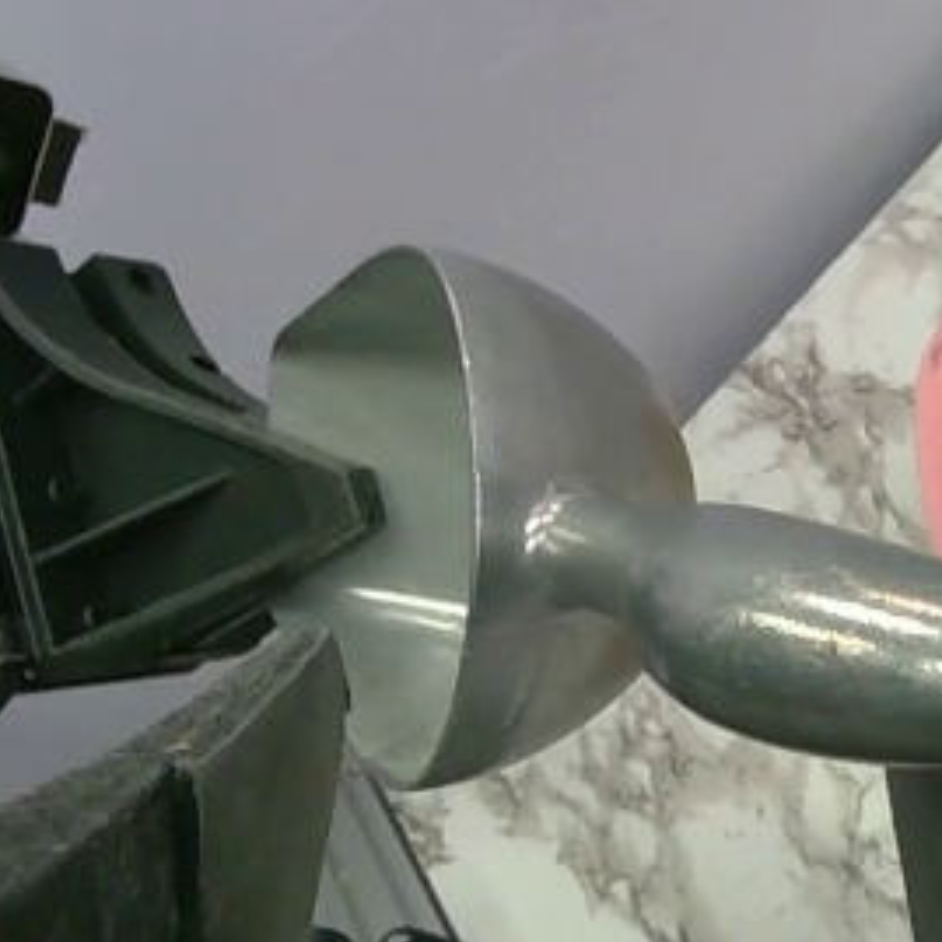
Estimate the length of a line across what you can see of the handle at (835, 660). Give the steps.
Physical size ≈ 1.9 cm
Endpoints: (810, 752), (869, 539)
Size in pixels = √((869 − 810)² + (752 − 539)²) = 221 px
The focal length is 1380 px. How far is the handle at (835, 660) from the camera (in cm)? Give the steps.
Depth = focal length × physical size / size in pixels = 1380 × 1.9 / 221 = 11.9 cm
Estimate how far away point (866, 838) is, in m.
0.62
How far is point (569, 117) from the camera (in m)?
0.80
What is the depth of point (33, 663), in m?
0.30
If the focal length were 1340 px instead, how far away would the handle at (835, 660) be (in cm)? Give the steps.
Depth = focal length × physical size / size in pixels = 1340 × 1.9 / 221 = 11.5 cm
